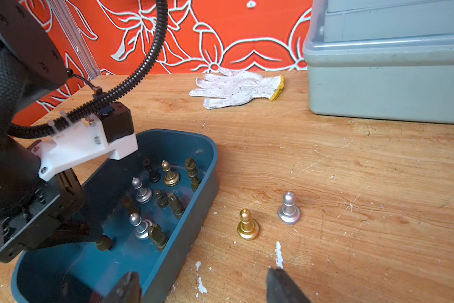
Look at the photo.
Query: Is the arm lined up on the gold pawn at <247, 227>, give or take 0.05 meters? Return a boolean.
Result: false
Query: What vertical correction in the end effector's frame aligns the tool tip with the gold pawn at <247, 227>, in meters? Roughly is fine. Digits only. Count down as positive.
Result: +0.10
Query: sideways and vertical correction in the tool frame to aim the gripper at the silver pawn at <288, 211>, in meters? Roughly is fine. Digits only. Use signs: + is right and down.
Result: [+0.10, +0.09]
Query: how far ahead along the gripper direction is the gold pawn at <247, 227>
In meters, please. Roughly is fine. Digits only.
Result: 0.14
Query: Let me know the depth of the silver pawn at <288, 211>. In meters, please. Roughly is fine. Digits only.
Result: 0.27
